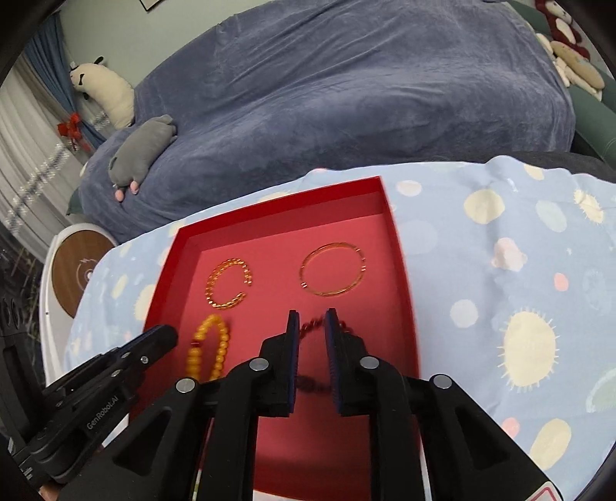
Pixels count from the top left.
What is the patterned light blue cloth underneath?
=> A red tray
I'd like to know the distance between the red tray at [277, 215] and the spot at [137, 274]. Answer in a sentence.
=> The spot at [137, 274] lies at a distance from the red tray at [277, 215] of about 11.9 inches.
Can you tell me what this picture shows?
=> A black robotic gripper reaches over a red tray holding several bracelets, with a covered sofa in the background.
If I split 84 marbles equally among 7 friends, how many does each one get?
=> Each friend gets 12 marbles.
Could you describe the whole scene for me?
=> A black gripper hangs over an open container with several bracelets in it, some golden, one of yellow beads and one dark red. The container rests on a pale blue covering with spots in cream, white and pink. Behind it is a sofa draped in a grey-blue cover, with soft toys at its ends and curtains to the left.
